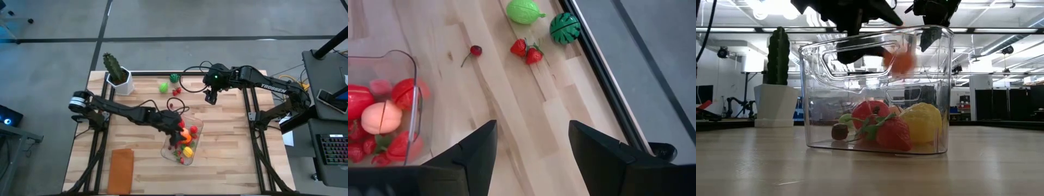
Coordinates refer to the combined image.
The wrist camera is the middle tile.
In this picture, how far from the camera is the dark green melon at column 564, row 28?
34.4cm
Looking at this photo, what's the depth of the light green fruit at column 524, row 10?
35.3cm
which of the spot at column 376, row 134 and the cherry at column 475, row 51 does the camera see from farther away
The cherry at column 475, row 51
